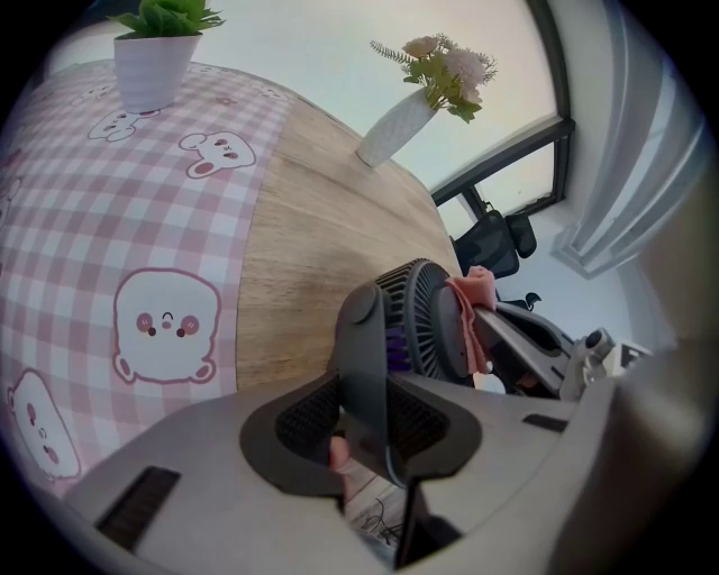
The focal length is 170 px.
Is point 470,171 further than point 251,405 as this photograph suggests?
Yes

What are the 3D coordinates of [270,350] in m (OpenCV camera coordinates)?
(-0.066, 0.048, 0.116)

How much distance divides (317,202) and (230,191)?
0.326 feet

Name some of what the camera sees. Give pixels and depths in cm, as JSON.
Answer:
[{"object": "fan", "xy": [418, 312], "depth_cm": 11.6}]

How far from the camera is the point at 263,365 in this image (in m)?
0.11

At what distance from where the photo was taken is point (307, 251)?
165mm

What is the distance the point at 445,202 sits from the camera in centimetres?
113.0

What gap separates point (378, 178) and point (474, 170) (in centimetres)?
99.9

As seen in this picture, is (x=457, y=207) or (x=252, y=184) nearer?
(x=252, y=184)

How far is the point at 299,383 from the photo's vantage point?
7.6 centimetres

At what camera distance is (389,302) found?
0.11m

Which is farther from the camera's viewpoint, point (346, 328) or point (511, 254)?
point (511, 254)

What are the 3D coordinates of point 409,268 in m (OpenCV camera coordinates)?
(0.040, -0.014, 0.127)

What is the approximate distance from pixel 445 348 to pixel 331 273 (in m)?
0.13

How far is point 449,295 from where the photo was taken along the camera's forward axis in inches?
5.64

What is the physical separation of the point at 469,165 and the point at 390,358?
1324mm

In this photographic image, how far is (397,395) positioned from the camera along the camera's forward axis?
79mm

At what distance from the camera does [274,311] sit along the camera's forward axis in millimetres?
127
